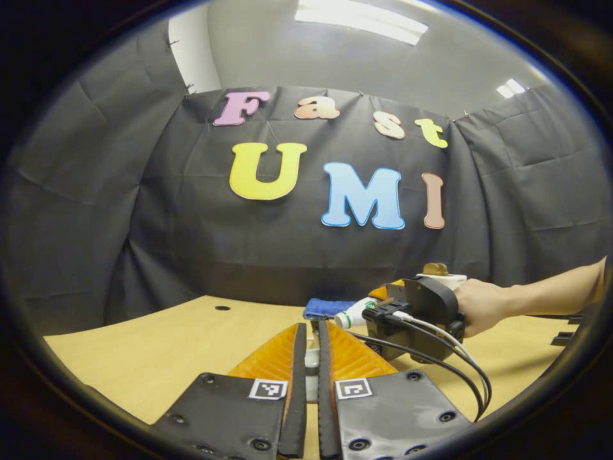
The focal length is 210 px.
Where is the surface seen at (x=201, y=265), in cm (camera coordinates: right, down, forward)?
(-45.3, 17.1, 78.5)

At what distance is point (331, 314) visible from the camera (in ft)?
2.100

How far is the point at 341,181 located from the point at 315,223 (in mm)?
252

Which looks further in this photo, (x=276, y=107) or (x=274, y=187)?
(x=276, y=107)

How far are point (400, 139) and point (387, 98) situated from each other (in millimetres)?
494

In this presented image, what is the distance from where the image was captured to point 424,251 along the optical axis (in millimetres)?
827

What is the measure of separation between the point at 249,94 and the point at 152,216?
100.5cm

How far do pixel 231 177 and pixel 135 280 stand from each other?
2.424ft

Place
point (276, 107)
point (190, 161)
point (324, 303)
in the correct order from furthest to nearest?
point (276, 107) → point (190, 161) → point (324, 303)

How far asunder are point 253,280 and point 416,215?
31.51 inches

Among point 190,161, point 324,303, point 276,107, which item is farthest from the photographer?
point 276,107

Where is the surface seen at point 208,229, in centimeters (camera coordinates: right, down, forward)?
(-41.8, -0.7, 80.0)

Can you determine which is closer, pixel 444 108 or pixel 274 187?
pixel 274 187

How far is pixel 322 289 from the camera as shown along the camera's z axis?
799 mm

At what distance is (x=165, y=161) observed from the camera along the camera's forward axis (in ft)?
2.724

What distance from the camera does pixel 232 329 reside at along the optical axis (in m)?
0.467

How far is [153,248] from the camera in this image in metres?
0.749

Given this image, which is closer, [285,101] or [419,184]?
[419,184]

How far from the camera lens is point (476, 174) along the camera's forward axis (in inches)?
34.65

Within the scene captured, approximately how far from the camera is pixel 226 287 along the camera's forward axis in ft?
2.637

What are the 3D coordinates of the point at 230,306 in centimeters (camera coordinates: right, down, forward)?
(-28.9, 32.8, 68.2)

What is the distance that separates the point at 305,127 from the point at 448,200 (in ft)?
2.906

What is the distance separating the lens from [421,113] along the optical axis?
102.9 cm
